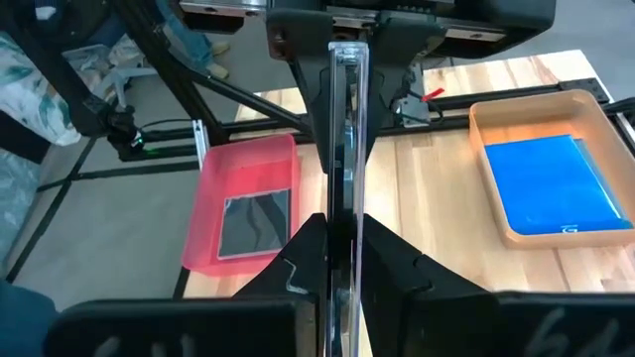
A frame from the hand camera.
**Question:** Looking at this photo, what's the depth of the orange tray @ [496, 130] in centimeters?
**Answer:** approximately 58.3 centimeters

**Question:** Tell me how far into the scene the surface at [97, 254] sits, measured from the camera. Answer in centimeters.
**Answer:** approximately 170.8 centimeters

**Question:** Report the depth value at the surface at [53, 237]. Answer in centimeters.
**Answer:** approximately 185.1 centimeters

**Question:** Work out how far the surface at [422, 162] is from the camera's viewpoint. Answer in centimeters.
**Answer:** approximately 60.1 centimeters

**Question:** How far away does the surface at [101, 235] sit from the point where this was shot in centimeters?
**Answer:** approximately 177.8 centimeters

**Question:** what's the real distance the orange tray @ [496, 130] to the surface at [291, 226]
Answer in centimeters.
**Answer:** approximately 41.0 centimeters

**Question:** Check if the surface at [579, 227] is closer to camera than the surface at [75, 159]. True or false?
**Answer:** true

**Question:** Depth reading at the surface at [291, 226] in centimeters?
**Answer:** approximately 57.1 centimeters

